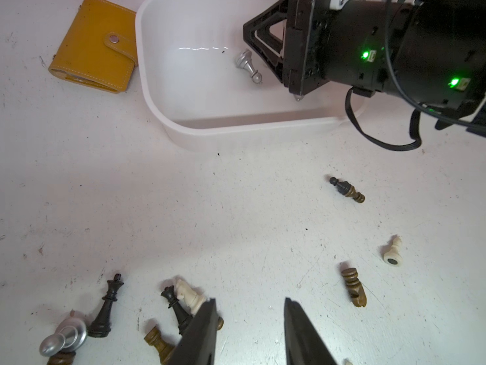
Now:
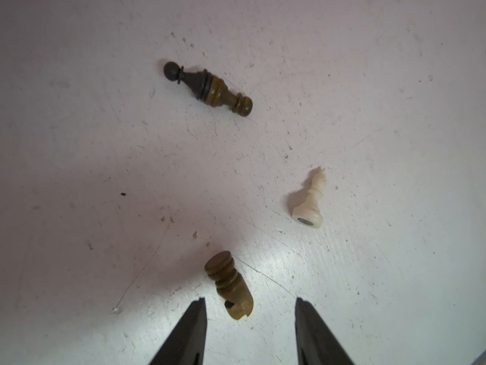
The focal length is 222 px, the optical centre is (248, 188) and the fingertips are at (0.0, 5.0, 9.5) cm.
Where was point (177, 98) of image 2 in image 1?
[330, 191]
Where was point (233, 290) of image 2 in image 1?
[357, 288]
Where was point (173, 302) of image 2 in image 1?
[323, 290]
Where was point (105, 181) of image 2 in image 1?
[300, 222]
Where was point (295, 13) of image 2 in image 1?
[380, 159]
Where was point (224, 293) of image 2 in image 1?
[352, 288]
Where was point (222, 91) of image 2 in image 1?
[353, 191]
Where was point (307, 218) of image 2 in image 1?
[394, 258]
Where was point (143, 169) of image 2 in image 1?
[315, 219]
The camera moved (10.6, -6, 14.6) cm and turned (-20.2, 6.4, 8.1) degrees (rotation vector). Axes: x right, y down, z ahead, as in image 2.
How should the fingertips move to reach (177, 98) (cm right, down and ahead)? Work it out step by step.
Match in image 1: (330, 191)
Lens distortion: small
With the camera's turn undone = (330, 191) rotated by (20.2, -6.4, -8.1) degrees = (301, 101)
Parallax in x = 301 - 177 = 124 px
Pixels from centre = 301 - 248 = 53 px
Depth = (focal length · move right - pixels from centre · move ahead) / parallax = (222 · 10.6 - 53 · 14.6) / 124 = (2353.2 - 773.8) / 124 = 1579.4 / 124 = 12.7 cm
Right of the camera ≈ -4.0 cm
Down from the camera ≈ -4.8 cm
Offset = (right, down, depth) - fingertips = (-4.0, -4.8, 12.7) - (0.0, 5.0, 9.5) = (-4.0, -9.8, 3.2) cm
Between the fingers? no
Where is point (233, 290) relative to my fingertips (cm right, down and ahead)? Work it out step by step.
Match in image 1: (357, 288)
Lens distortion: small
With the camera's turn undone = (357, 288) rotated by (20.2, -6.4, -8.1) degrees = (327, 189)
Parallax in y = 189 - 290 = -101 px
Pixels from centre = 189 - 188 = 1 px
Depth = (focal length · move down - pixels from centre · move ahead) / parallax = (222 · (-6) - 1 · 14.6) / (-101) = (-1332 - 14.6) / (-101) = -1346.6 / (-101) = 13.3 cm
Right of the camera ≈ -0.9 cm
Down from the camera ≈ 5.7 cm
Offset = (right, down, depth) - fingertips = (-0.9, 5.7, 13.3) - (0.0, 5.0, 9.5) = (-0.9, 0.7, 3.8) cm
Between the fingers? no
